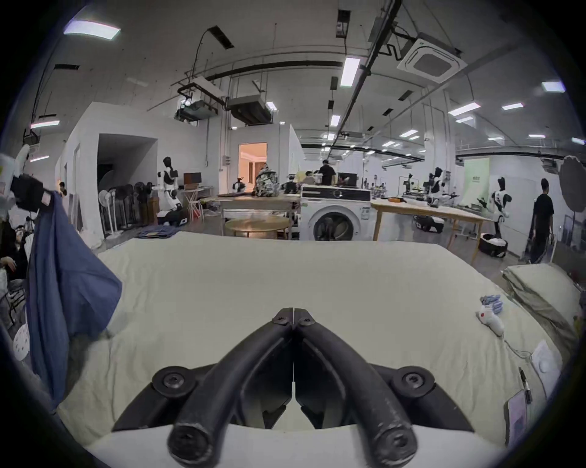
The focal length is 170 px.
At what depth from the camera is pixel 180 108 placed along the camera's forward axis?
3.89 metres

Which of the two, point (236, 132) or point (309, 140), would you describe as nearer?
point (236, 132)

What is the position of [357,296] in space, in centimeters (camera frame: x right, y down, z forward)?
(19.3, 18.9, 47.7)

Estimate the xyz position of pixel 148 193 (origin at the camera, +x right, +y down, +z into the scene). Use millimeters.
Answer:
(-3743, -1057, 3393)

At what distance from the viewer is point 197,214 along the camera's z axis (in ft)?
13.65

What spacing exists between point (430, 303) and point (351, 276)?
29.4 cm

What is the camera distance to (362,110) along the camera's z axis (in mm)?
6705

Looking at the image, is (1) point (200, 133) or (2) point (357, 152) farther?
(2) point (357, 152)

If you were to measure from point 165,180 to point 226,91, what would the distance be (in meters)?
4.06

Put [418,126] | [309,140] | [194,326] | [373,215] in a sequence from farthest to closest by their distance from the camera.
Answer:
[309,140], [418,126], [373,215], [194,326]

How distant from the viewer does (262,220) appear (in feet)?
6.68

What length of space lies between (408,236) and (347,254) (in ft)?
10.93

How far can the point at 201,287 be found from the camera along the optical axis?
1.614 ft

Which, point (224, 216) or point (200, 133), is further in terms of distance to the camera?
point (200, 133)

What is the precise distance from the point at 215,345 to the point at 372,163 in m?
8.39

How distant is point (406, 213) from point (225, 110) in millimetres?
6595

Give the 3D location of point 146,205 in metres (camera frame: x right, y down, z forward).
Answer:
(-3.873, -0.750, 3.497)

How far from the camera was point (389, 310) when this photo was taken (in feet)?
1.33

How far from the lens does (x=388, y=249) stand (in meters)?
0.83

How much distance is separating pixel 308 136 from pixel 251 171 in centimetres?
348.8

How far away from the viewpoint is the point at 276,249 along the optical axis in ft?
2.74

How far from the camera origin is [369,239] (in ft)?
4.79

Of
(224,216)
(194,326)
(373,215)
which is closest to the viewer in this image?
(194,326)
